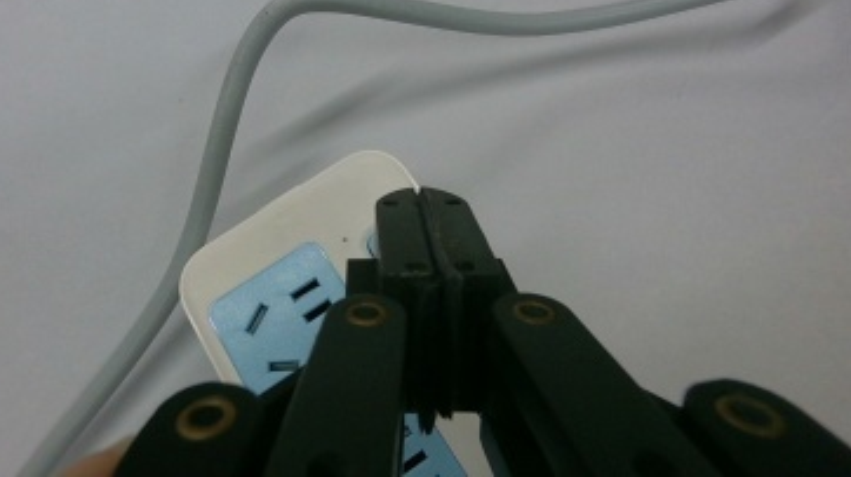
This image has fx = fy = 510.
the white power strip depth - 13.4 centimeters
